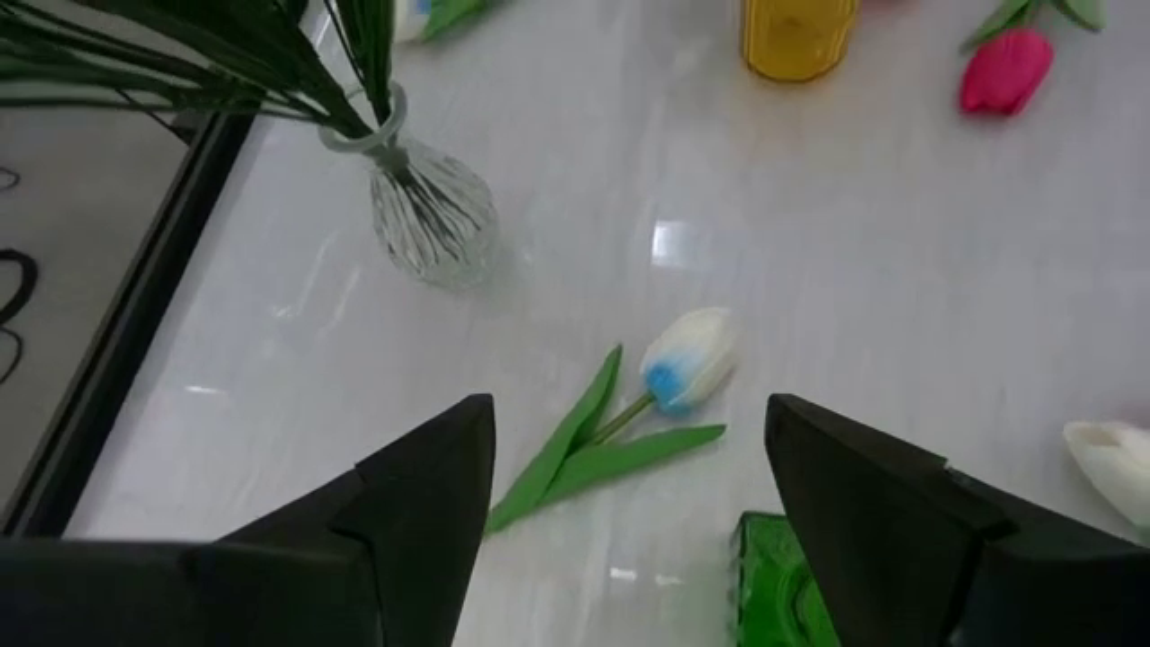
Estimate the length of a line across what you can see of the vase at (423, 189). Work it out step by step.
True size ≈ 5.0 cm
Endpoints: (373, 222), (462, 165)
Size in the image = √((462 - 373)² + (222 - 165)²) = 106 px
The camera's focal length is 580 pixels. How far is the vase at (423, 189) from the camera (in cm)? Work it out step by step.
Depth = focal length × true size / size in the image = 580 × 5.0 / 106 = 27.4 cm
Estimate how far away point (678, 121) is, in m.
0.339
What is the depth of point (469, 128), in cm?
36.8
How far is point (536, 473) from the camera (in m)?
0.262
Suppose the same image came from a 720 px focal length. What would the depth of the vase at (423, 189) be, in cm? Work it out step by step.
Depth = focal length × true size / size in the image = 720 × 5.0 / 106 = 34.0 cm
